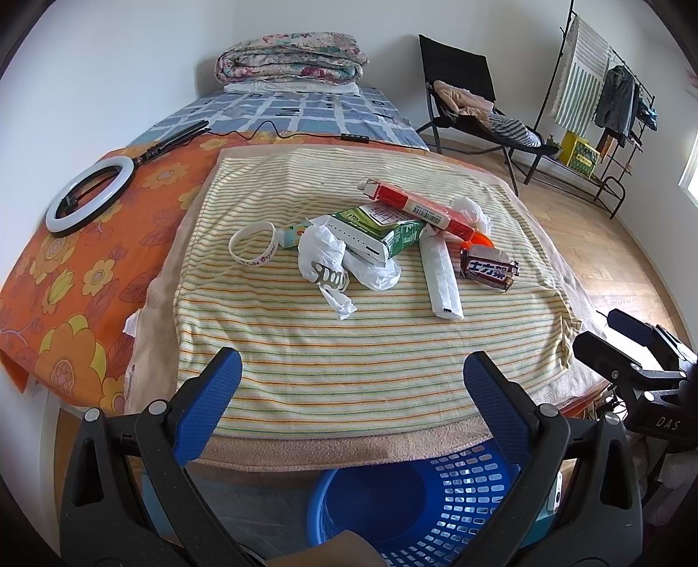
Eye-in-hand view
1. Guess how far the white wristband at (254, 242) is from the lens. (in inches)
approx. 11.5 inches
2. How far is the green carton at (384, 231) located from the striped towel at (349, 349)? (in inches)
approx. 4.8 inches
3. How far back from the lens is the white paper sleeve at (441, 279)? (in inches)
approx. 11.3 inches
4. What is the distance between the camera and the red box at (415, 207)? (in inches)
approx. 12.0 inches
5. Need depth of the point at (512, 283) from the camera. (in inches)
approx. 12.7 inches
